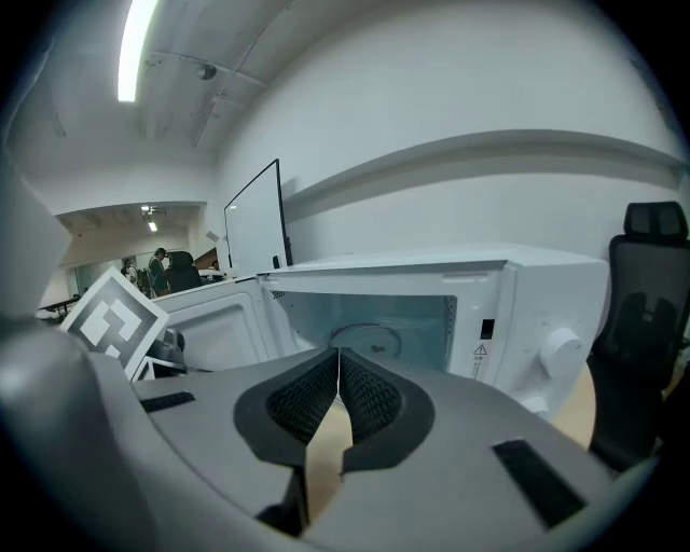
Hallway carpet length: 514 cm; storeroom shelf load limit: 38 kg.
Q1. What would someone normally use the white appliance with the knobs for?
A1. Heating food.

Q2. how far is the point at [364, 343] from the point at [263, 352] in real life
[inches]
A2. 9.0

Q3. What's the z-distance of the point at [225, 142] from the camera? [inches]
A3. 72.6

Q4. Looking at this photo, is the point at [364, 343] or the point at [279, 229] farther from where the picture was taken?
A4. point at [279, 229]

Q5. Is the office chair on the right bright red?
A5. No, it's black.

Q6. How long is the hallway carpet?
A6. 514 cm.

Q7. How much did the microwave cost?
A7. I can't tell its price from the photo.

